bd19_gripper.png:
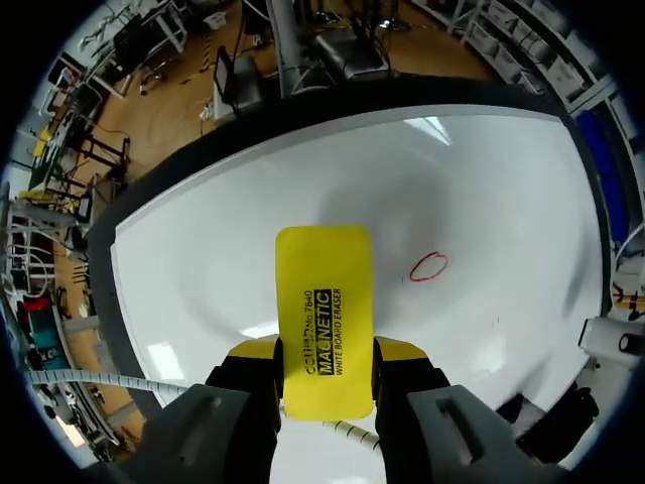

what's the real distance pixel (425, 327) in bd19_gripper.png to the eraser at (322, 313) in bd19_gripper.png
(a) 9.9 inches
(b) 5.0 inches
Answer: (b)
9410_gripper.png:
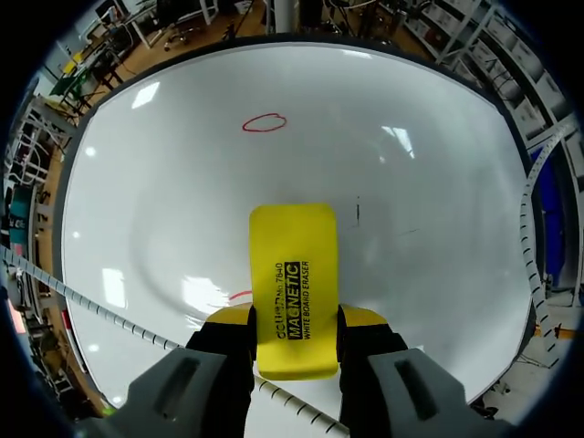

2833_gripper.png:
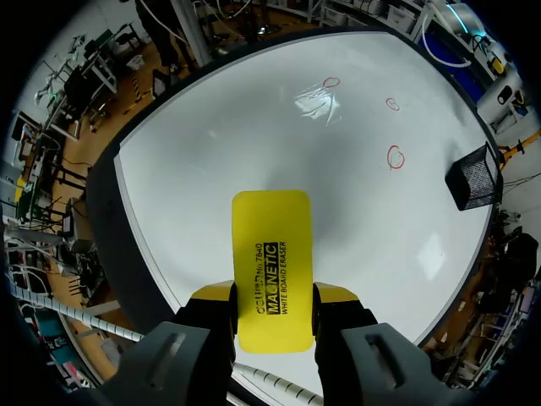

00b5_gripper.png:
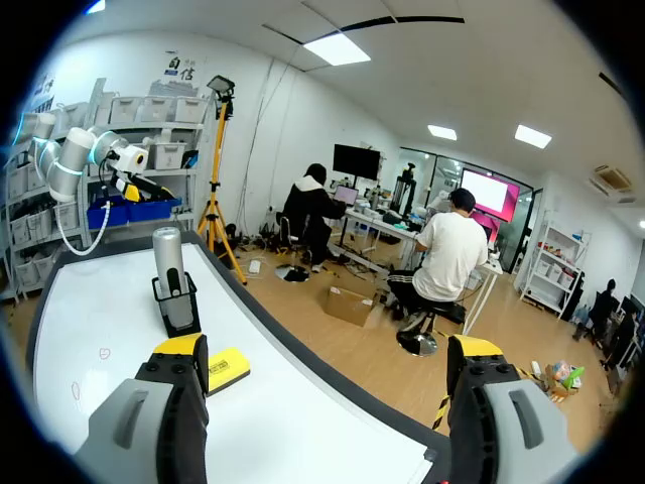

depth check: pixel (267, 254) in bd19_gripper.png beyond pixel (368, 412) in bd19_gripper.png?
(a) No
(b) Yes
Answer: (b)
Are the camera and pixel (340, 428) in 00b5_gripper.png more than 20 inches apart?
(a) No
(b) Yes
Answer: (a)
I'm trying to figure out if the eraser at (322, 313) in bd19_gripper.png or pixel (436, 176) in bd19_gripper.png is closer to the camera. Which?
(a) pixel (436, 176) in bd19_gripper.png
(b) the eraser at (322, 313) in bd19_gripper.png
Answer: (b)
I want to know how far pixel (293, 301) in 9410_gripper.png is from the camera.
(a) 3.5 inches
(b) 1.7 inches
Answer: (a)
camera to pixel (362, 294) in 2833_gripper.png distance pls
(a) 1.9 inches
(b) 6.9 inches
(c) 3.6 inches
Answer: (b)
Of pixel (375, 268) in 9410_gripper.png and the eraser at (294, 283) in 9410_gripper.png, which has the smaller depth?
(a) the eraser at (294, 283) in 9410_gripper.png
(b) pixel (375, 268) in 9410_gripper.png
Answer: (a)
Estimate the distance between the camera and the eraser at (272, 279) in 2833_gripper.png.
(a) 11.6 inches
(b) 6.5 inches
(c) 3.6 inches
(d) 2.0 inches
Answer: (c)
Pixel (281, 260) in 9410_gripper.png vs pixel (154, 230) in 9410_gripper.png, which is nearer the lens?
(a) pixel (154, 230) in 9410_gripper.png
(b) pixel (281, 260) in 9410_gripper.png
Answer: (b)
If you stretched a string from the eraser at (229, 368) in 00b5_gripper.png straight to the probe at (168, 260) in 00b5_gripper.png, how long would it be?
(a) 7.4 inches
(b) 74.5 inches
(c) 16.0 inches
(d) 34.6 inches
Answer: (a)
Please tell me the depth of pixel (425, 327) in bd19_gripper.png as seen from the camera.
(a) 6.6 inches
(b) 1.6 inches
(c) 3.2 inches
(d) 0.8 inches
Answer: (a)
